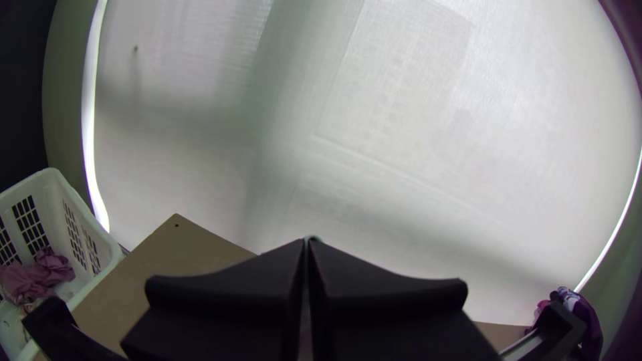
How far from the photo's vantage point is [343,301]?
0.038m

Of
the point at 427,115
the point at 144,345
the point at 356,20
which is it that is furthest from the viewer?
the point at 427,115

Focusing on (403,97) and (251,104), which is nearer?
(403,97)

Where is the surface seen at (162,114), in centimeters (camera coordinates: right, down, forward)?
(-26.4, -13.0, 35.5)

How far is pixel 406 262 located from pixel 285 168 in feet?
0.960

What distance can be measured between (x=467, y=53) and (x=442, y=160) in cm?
17.4

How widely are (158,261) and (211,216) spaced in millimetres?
162

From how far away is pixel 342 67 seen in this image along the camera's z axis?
282mm

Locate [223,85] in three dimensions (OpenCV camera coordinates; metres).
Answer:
(-0.126, -0.153, 0.319)

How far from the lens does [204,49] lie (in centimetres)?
29.4

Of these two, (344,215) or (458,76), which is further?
(344,215)

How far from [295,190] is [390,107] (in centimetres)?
19.6

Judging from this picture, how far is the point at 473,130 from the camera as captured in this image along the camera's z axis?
0.912 feet

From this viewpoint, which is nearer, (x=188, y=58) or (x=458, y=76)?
(x=458, y=76)

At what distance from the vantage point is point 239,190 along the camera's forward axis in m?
0.397

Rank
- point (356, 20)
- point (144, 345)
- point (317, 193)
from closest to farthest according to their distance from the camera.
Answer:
point (144, 345) → point (356, 20) → point (317, 193)

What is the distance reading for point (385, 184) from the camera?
0.345 m

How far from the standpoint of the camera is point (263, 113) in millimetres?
329

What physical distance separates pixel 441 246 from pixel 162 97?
587 mm

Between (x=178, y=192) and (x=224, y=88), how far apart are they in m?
0.238

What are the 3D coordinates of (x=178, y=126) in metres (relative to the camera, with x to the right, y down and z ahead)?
(-0.225, -0.105, 0.360)

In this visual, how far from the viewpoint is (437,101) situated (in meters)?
0.275

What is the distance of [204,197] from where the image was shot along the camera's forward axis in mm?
417
